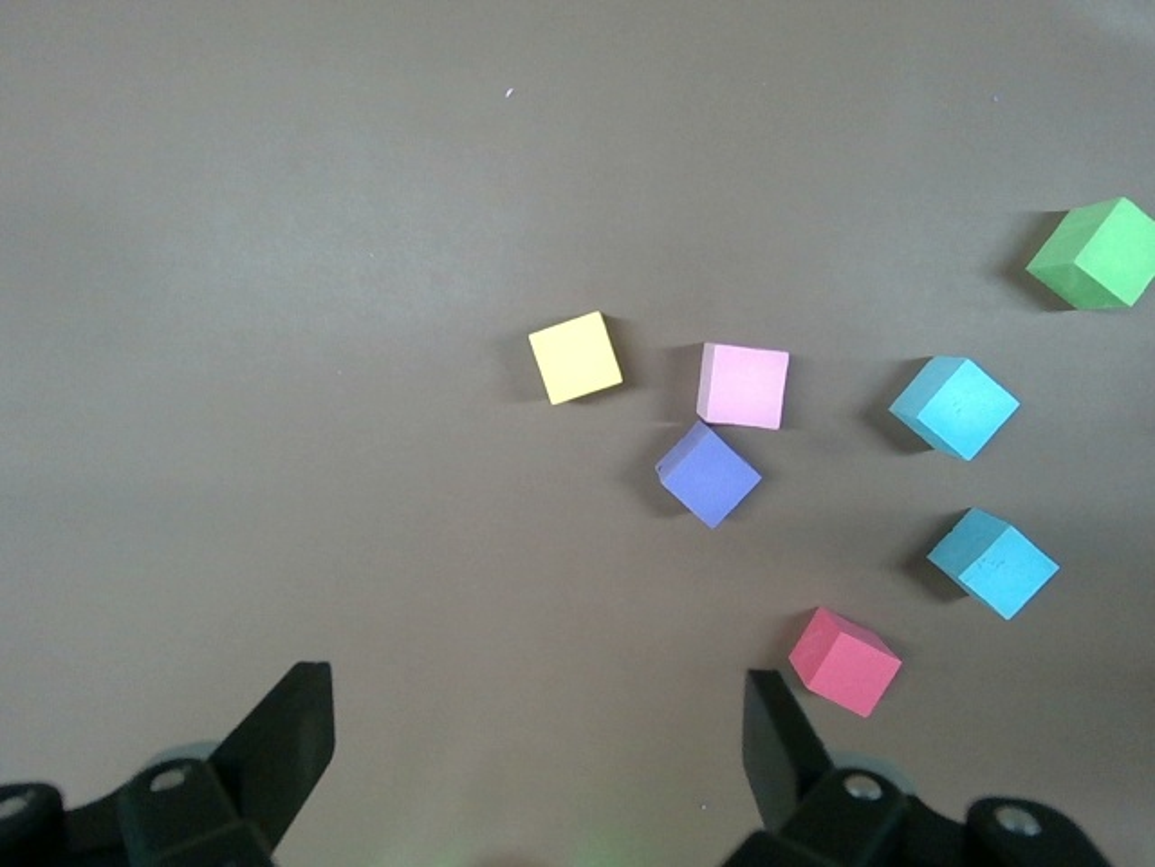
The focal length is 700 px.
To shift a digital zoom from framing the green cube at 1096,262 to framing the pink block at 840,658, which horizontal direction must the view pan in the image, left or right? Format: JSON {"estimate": "left"}
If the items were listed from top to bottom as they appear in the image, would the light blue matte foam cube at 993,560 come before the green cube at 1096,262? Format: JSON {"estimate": "no"}
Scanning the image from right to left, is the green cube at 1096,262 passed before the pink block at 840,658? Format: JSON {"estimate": "yes"}
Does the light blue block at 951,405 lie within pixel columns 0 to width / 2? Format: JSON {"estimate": "no"}
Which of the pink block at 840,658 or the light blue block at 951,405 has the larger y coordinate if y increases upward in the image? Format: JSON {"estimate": "the light blue block"}
